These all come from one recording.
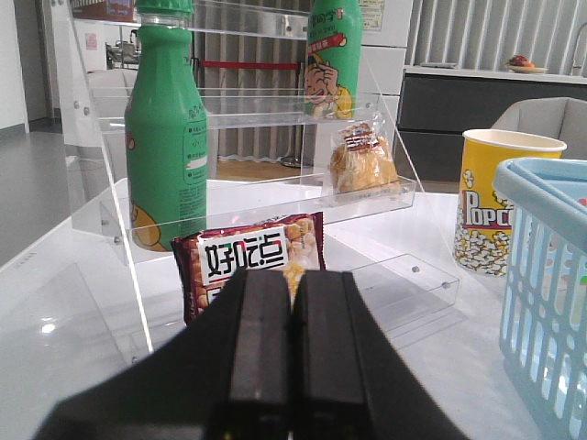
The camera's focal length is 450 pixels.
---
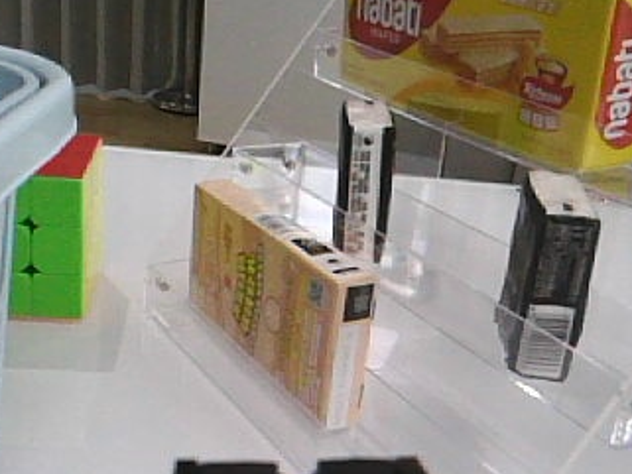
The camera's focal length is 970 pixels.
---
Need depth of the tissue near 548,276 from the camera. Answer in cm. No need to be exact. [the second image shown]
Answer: around 39 centimetres
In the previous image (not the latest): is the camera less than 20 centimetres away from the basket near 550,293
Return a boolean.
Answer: false
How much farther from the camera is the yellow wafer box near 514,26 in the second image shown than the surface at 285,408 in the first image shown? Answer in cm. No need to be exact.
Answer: 39 centimetres
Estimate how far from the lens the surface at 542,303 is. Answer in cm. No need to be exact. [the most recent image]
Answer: around 39 centimetres
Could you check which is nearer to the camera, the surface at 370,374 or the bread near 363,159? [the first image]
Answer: the surface at 370,374
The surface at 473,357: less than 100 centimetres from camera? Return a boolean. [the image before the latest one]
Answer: true
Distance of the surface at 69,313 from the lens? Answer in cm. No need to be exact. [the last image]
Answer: around 57 centimetres
